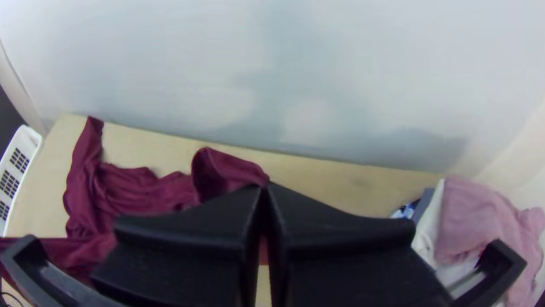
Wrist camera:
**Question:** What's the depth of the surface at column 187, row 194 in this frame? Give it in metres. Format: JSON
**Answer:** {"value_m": 0.335}

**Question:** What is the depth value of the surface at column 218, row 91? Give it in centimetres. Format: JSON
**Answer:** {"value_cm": 36.2}

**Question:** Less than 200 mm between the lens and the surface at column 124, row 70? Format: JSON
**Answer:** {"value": false}

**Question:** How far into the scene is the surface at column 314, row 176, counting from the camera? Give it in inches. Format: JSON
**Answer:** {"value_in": 15.5}

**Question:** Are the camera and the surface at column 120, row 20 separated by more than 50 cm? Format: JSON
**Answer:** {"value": false}

